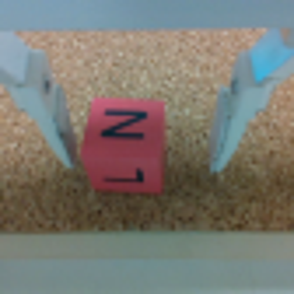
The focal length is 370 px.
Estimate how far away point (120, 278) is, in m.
0.248
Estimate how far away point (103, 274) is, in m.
0.246
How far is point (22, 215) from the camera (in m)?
0.178
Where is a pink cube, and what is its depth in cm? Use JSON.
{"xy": [124, 148], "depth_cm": 15.4}
